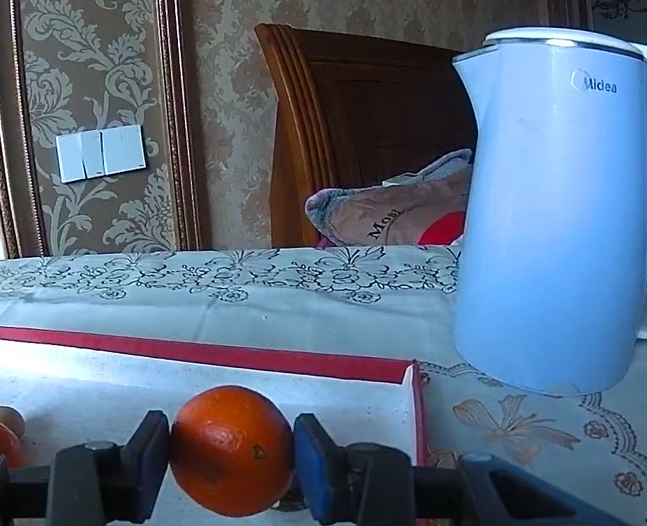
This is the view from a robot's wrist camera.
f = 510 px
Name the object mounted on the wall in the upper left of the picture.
A white light switch panel

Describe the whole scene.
A black gripper holds an orange above a white, red-rimmed tray on a table with a floral-patterned cloth. A pale blue Midea kettle stands on the right, and part of some other fruit shows at the left edge. Behind the table are a carved wooden chair or headboard with a pinkish cushion or fabric against it, and a patterned wall with a white switch panel.

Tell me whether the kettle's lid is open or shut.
Shut

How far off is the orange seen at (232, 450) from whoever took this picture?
12.1cm, roughly.

